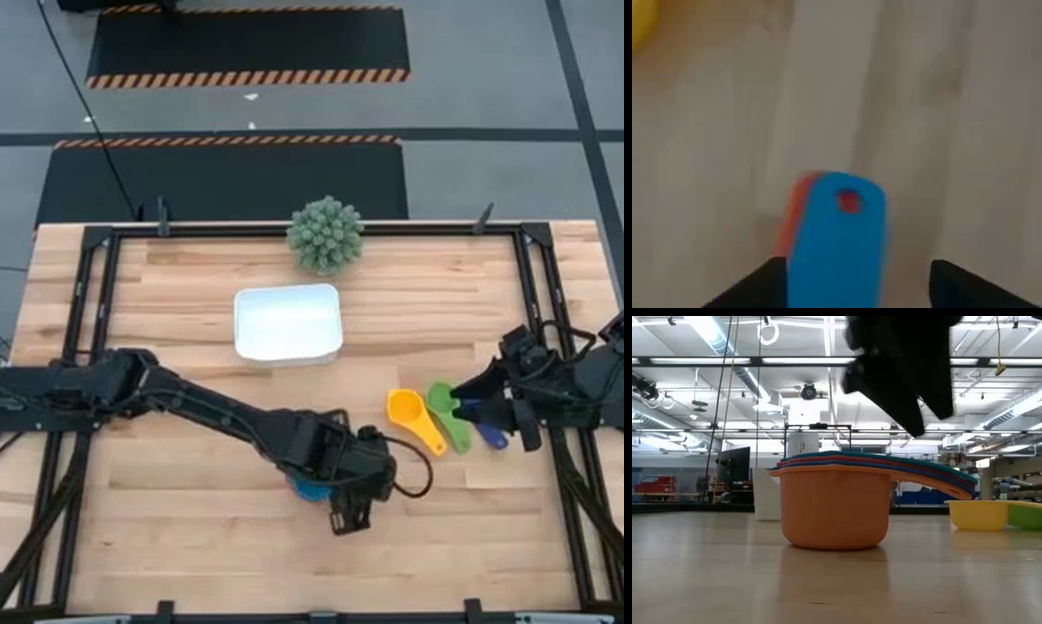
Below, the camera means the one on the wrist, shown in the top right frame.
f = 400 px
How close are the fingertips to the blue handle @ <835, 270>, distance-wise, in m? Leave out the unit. 0.025
